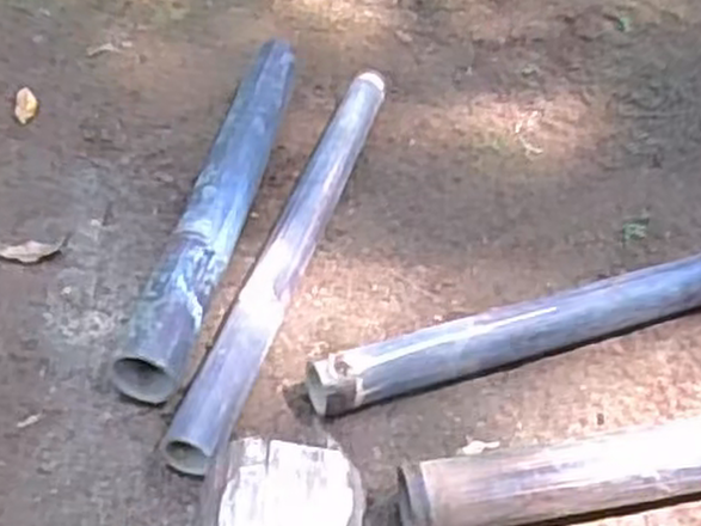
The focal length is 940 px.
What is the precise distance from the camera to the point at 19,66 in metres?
1.328

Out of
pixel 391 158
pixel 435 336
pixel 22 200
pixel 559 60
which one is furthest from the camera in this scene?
pixel 559 60

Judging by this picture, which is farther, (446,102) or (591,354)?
(446,102)

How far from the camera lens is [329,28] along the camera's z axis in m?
1.473

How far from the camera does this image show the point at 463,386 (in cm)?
100.6

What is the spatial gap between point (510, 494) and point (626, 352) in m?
0.291

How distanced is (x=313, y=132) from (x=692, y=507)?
0.678 metres

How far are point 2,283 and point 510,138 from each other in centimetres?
69.6

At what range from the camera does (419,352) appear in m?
0.948

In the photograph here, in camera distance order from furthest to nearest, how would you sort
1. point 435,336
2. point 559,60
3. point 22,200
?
1. point 559,60
2. point 22,200
3. point 435,336

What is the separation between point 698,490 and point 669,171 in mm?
548

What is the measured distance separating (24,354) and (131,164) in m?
0.329

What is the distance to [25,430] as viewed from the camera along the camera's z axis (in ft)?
2.986

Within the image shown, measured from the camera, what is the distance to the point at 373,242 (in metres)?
1.146

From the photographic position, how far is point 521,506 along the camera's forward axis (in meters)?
0.837

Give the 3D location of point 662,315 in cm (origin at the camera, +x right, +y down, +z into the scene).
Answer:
(34.5, 5.8, 104.9)

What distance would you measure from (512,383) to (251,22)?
2.479 ft

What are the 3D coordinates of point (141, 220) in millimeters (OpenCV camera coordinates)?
(-254, -51, 1143)

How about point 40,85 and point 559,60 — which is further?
point 559,60

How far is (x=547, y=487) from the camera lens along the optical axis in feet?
2.758

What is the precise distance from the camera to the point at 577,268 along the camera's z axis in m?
1.137

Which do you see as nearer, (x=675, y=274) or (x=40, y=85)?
(x=675, y=274)

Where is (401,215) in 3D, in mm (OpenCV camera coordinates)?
(65, -59, 1190)
